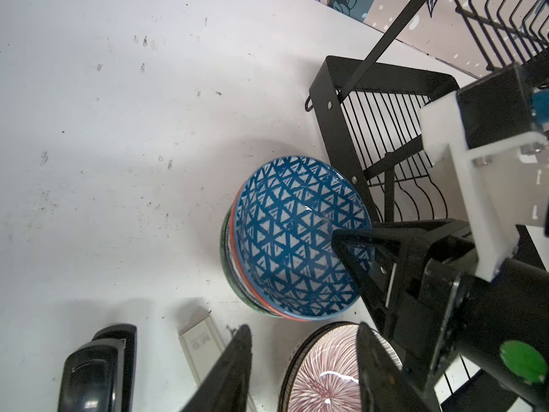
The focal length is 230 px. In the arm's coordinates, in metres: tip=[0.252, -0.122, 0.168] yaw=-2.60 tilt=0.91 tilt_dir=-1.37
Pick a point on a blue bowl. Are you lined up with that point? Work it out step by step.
Blue bowl: at (298, 201)
Where the gripper would land if lowered straight down: (238, 313)
Gap right in the picture ≈ 0.035 m
Gap up in the picture ≈ 0.091 m
Picture right, in the arm's axes = (cos(yaw), sin(yaw)) = (cos(-2.60), sin(-2.60)) = (-0.857, -0.516)
Picture up, in the arm's axes = (-sin(yaw), cos(yaw)) = (0.516, -0.857)
Move = gap right · picture right + gap up · picture up = 0.035 · (-0.857, -0.516) + 0.091 · (0.516, -0.857) = (0.017, -0.096) m
New position = tip + move = (0.252, -0.122) + (0.017, -0.096) = (0.269, -0.218) m
Distance to move = √(0.017² + (-0.096)²) = 0.097 m
Lined up (within 0.02 m)? 0.097 ≥ 0.02, so no
